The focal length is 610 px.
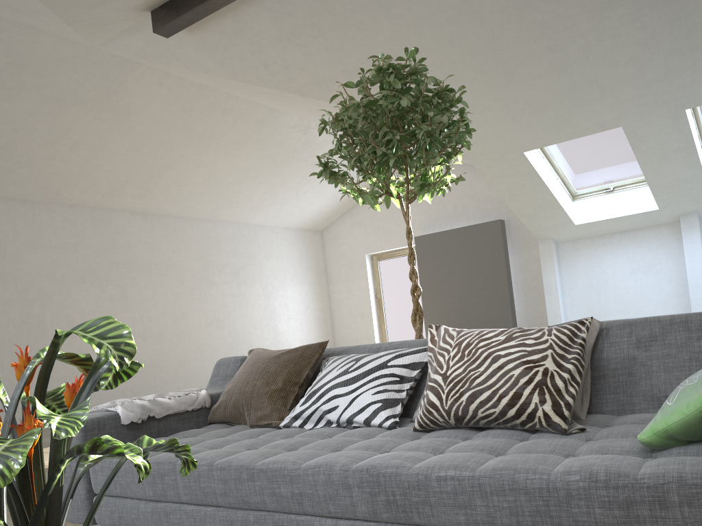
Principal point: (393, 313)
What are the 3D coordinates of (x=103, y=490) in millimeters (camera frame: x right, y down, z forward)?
(-396, 243, 832)

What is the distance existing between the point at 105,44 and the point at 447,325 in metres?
6.46

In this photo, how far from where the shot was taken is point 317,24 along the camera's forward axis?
5246 millimetres

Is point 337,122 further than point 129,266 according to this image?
No

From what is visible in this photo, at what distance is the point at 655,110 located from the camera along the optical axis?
19.3ft

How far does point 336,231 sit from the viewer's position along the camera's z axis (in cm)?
1188

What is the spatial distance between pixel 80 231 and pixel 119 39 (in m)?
3.10

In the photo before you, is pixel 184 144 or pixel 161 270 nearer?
pixel 184 144

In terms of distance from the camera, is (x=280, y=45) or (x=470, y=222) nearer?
(x=280, y=45)

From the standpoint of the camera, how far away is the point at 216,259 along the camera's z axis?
9.74 m

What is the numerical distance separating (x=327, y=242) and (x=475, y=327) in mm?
3699

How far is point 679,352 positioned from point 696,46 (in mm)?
4351

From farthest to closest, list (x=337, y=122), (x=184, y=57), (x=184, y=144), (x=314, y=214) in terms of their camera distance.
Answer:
1. (x=314, y=214)
2. (x=184, y=144)
3. (x=184, y=57)
4. (x=337, y=122)

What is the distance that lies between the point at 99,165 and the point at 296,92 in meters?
2.89

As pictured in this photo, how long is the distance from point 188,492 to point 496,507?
1.05 metres

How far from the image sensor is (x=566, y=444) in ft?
4.92

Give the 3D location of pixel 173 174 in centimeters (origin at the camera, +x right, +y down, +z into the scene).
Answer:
(-294, -187, 816)

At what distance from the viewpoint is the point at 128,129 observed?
6987 mm

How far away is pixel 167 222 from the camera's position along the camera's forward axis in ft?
29.7

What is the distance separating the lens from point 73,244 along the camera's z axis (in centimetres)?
779

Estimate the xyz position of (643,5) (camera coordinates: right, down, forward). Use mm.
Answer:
(1958, -2409, 4761)

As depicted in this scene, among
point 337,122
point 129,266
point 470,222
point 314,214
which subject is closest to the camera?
point 337,122

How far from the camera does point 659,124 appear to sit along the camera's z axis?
6075 mm
